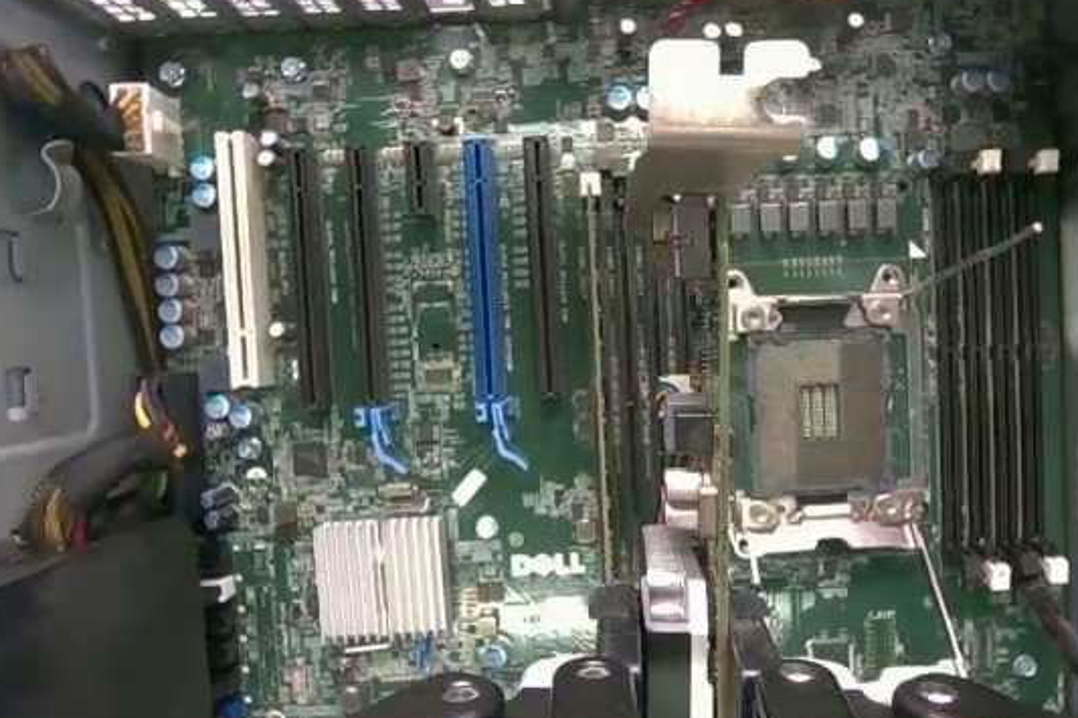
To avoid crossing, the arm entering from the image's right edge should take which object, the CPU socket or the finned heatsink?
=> the CPU socket
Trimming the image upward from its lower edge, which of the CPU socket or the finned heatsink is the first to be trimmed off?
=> the finned heatsink
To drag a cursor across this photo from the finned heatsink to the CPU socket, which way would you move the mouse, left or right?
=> right
